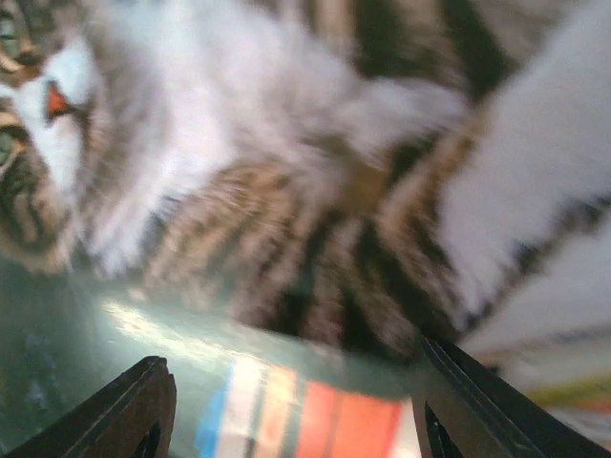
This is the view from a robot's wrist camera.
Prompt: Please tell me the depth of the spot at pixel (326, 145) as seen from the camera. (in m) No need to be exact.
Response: 0.09 meters.

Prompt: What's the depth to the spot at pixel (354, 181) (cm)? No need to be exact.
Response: Estimated at 9 centimeters.

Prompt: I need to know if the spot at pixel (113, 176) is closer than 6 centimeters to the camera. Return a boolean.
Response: false

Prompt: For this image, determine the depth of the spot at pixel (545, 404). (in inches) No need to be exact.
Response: 3 inches.

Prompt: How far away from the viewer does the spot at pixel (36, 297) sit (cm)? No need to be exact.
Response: Depth: 14 centimeters.

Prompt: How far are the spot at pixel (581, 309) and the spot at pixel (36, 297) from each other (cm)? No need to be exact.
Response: Approximately 16 centimeters.

